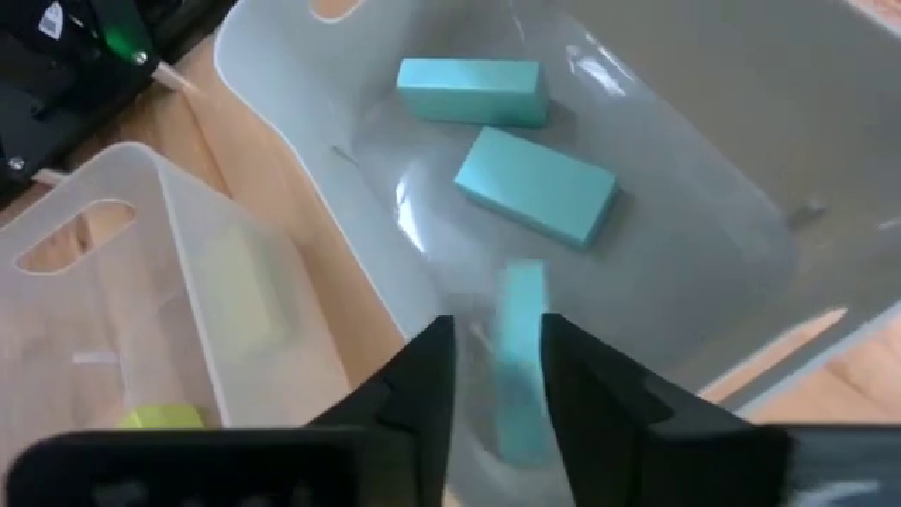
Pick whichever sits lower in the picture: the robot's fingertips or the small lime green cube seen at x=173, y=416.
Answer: In the picture, the small lime green cube seen at x=173, y=416 appears lower than the robot's fingertips.
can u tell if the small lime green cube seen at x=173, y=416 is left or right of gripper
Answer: Left, I think.
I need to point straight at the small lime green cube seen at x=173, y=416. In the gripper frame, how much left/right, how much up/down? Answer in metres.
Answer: The in-plane displacement from the gripper axis to the small lime green cube seen at x=173, y=416 amounts to 0.144 metres left and 0.088 metres down.
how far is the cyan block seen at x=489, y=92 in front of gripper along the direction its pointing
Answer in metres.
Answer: About 0.097 metres, forward only.
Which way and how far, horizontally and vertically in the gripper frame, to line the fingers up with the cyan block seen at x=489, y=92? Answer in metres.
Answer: Aligning the claw with the cyan block seen at x=489, y=92 in the gripper frame takes 0.001 metres right and 0.052 metres up.
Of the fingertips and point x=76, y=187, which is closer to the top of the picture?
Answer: Point x=76, y=187 is closer to the top edge than the fingertips.
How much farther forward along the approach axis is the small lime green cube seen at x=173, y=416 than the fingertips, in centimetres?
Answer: The small lime green cube seen at x=173, y=416: 7.4 centimetres.
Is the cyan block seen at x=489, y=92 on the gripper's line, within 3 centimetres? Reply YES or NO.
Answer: NO
